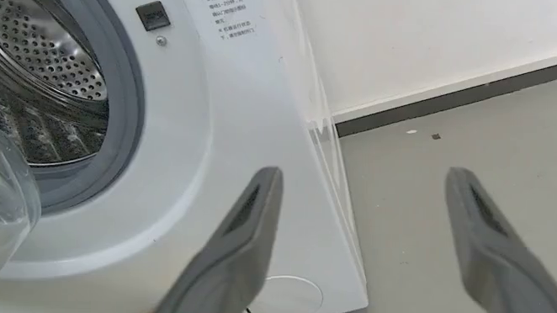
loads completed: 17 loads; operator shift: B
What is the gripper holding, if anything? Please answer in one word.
Nothing
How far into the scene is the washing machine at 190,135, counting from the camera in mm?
~450 millimetres.
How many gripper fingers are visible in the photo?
Two gripper fingers are visible.
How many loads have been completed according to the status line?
According to the status line, 17 loads have been completed.
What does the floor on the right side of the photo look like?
The floor is plain grey, with a dark strip running along the base of a white wall.
